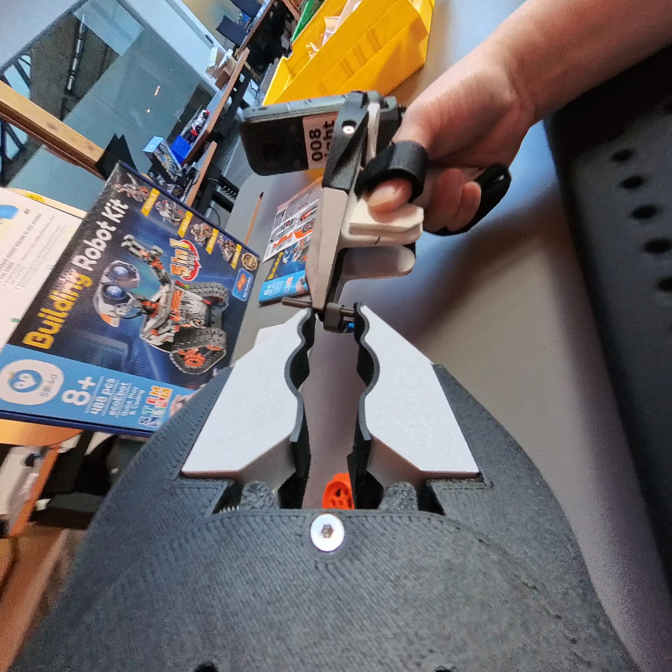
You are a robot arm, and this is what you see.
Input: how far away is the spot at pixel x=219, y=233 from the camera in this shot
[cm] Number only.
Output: 45.7
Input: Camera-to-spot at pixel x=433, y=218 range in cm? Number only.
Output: 18.9
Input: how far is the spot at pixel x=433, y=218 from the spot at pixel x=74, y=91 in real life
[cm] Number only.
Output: 574.9
